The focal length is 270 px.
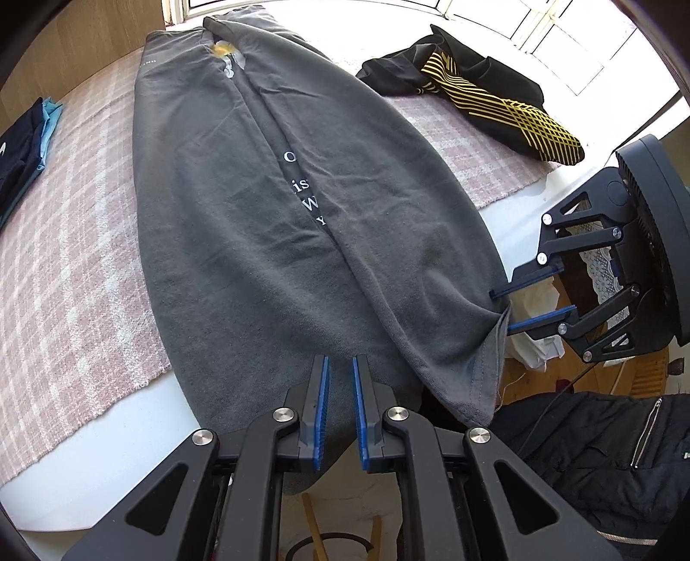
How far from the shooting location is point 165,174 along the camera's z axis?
0.153 m

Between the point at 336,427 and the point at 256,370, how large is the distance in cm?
5.6

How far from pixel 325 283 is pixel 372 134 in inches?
5.62

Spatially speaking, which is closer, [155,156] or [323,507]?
[155,156]

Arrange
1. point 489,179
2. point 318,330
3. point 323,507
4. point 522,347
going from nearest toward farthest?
point 318,330
point 489,179
point 522,347
point 323,507

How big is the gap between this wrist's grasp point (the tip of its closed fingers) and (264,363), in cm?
4.4

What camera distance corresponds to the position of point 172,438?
123 millimetres

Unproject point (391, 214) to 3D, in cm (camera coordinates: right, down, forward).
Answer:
(3.5, -5.4, 17.9)

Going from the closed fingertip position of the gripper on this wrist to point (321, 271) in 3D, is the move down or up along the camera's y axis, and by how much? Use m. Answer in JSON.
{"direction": "up", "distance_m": 0.047}

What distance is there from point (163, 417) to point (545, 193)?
453 millimetres

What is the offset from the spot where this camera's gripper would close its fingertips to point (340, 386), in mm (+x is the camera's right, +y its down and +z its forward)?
(-1, 19, 14)

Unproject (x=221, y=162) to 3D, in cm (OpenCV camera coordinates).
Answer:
(-9.0, -9.7, 16.7)

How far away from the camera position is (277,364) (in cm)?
14.2

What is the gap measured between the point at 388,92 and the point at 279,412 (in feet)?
1.040

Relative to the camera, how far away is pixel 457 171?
0.727 feet

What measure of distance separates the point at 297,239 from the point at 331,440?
123 millimetres

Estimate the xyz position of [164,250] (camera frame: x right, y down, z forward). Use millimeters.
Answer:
(-111, -26, 139)

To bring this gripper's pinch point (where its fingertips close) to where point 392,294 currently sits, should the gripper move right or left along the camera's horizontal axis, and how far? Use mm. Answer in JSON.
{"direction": "right", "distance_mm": 31}

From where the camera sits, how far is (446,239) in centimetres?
18.2

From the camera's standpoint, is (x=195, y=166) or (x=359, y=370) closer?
(x=359, y=370)

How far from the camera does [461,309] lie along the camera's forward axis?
167 mm

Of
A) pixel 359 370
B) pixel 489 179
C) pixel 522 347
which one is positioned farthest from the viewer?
pixel 522 347

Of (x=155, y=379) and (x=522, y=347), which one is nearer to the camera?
(x=155, y=379)

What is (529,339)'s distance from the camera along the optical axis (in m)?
0.607

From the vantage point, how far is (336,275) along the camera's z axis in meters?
0.160

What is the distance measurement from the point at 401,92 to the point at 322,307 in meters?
0.270

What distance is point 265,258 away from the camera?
15.5 centimetres
